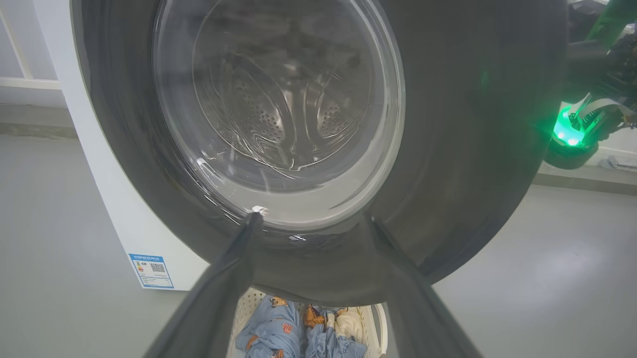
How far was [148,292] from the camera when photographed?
0.515 m

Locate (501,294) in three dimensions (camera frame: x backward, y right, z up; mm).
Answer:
(-603, 469, -310)

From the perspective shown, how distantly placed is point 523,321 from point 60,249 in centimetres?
113.4

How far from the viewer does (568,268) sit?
693 millimetres

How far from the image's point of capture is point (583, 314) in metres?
0.564

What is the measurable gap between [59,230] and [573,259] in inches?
59.54

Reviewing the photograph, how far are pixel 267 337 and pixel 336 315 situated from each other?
12.7 cm

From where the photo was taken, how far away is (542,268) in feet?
2.264

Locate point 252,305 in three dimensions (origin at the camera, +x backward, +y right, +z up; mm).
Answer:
(-469, -126, -256)

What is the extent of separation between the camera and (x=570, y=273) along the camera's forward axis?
678mm

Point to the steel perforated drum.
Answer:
(279, 115)

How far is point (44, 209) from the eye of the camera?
0.687 m

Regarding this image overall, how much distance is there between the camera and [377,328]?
37.9cm

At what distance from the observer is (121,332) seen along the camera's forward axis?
17.35 inches

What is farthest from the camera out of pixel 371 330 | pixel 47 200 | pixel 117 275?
pixel 47 200

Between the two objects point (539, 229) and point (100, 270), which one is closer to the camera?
point (100, 270)

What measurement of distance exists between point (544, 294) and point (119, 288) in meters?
1.037

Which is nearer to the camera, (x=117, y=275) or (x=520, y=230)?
(x=117, y=275)
